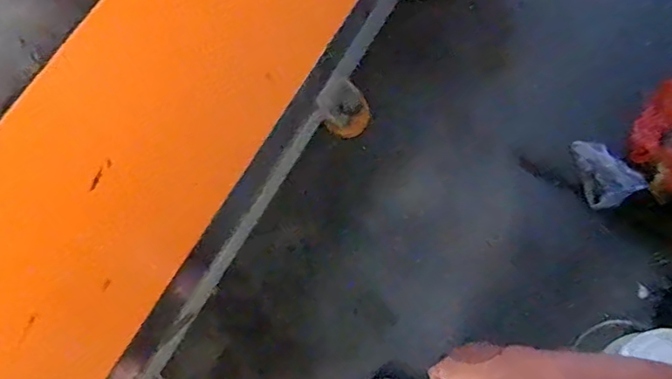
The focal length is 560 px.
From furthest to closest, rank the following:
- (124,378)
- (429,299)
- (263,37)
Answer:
1. (429,299)
2. (263,37)
3. (124,378)

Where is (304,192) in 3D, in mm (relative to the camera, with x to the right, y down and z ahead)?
(-79, 8, 1373)

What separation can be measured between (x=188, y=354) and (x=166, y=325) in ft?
0.271

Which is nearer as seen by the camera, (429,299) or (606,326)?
(606,326)

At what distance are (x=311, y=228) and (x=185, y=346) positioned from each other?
399 millimetres

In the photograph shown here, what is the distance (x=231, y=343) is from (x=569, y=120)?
3.316 feet

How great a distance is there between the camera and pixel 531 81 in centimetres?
145.6

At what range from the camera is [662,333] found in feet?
4.108

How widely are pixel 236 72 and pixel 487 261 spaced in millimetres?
784

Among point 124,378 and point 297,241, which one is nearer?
point 124,378

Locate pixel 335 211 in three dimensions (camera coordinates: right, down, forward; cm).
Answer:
(-0.1, 5.6, 138.9)

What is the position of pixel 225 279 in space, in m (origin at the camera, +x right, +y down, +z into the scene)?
(-0.263, 0.213, 1.328)

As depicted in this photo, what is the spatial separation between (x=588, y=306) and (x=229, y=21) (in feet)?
3.539

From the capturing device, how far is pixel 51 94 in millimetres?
1056

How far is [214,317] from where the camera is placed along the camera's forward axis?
4.271 ft

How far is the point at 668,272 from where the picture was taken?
1.264 m

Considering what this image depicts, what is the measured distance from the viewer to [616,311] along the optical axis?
4.248 ft

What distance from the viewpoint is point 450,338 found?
1467 millimetres

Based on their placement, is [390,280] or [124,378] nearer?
[124,378]

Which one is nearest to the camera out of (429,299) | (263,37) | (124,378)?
(124,378)

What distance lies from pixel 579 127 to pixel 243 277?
0.930 metres

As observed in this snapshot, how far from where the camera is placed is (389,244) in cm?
141.9

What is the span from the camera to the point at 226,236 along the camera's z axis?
1318 millimetres
